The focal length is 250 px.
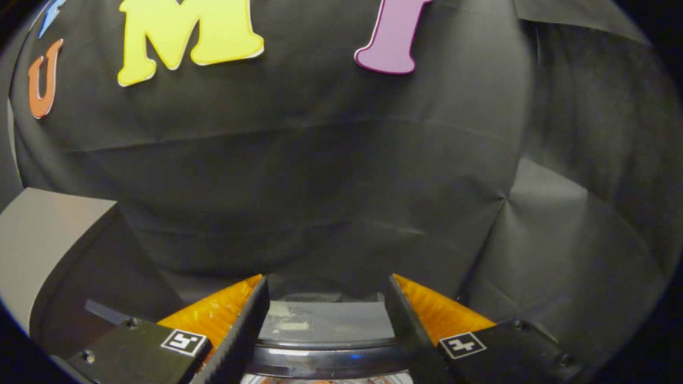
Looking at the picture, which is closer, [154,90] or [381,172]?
[154,90]

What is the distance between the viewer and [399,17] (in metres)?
0.35

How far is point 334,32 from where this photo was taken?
1.189 feet

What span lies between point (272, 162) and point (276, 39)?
0.28 m

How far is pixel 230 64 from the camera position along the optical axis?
1.177 ft

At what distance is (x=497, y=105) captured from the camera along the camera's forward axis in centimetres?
44.3

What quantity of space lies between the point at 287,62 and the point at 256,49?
0.214 feet

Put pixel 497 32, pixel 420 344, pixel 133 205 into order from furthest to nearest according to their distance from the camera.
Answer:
1. pixel 133 205
2. pixel 497 32
3. pixel 420 344

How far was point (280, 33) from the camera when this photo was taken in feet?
1.13

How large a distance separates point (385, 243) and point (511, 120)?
1.569ft

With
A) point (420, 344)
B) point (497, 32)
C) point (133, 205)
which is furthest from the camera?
point (133, 205)

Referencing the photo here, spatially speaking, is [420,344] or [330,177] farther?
[330,177]

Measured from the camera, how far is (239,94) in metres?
0.40

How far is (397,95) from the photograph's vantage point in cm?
45.9

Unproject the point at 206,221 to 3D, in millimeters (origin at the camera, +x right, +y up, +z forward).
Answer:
(-329, -81, 544)

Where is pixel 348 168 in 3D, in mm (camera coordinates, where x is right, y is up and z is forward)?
(15, 58, 536)

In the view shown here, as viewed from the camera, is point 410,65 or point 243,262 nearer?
point 410,65

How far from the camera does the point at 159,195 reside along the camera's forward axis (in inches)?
18.93

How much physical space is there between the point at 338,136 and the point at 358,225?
26.4 centimetres

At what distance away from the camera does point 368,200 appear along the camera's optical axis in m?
0.58

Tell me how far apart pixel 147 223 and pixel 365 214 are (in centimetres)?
57.7

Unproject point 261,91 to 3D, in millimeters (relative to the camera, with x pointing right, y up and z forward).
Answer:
(-145, 210, 408)

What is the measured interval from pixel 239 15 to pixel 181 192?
444mm
